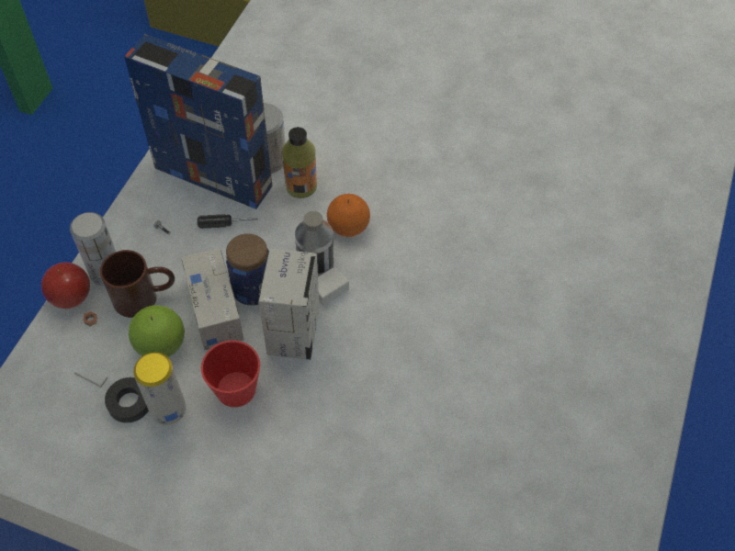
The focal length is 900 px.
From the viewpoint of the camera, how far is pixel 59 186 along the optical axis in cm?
261.8

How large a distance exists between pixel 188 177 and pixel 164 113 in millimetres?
153

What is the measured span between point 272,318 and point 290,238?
254 mm

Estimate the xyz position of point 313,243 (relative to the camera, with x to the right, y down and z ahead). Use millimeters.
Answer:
(-84, -49, 1409)

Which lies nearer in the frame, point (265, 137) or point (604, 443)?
point (604, 443)

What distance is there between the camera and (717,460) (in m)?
2.192

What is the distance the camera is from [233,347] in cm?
134.0

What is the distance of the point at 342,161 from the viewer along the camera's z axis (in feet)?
5.330

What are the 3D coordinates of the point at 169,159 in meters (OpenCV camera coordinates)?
(-0.341, -0.200, 1.559)

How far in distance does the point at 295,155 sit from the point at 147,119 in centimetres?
25.1

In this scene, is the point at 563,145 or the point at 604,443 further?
the point at 563,145

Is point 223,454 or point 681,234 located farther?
point 681,234

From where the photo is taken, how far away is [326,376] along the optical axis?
138.7 cm

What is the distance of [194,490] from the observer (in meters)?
1.284

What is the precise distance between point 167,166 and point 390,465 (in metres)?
0.660

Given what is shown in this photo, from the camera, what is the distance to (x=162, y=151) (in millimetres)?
1551

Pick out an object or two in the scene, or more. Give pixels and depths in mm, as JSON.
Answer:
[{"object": "cup", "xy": [231, 372], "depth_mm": 1382}, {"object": "screwdriver", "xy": [218, 220], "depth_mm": 1522}, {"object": "can", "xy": [92, 242], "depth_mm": 1368}, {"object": "box", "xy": [202, 119], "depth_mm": 1423}]

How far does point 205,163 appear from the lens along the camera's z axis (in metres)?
1.517
